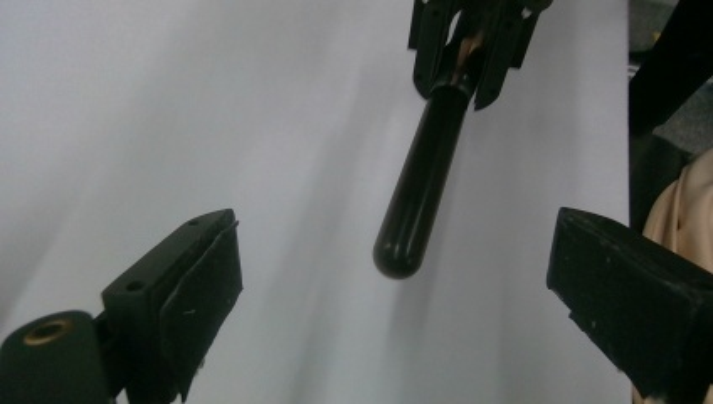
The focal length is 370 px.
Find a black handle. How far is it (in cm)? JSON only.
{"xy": [404, 233], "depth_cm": 12.0}
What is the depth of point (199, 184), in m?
0.20
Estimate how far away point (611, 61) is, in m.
0.26
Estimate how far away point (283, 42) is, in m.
0.24
